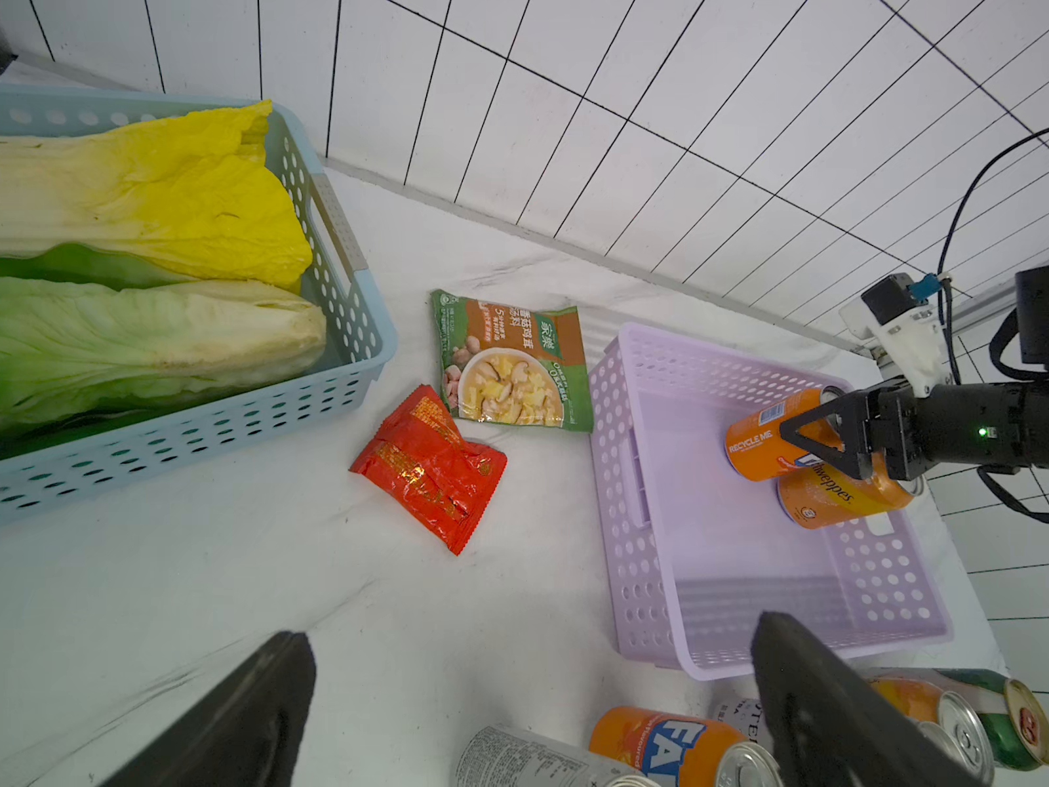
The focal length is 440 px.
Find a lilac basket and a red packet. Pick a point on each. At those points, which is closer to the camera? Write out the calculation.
Lilac basket: at (711, 559), depth ≈ 42.4 cm
Red packet: at (435, 471), depth ≈ 32.3 cm
Depths: 32.3 < 42.4
Answer: red packet
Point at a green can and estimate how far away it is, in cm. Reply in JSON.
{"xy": [1004, 700], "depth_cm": 33.4}
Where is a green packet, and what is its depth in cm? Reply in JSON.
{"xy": [514, 356], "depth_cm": 40.7}
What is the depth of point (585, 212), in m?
0.515
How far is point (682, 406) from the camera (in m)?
0.490
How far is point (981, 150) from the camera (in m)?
0.463
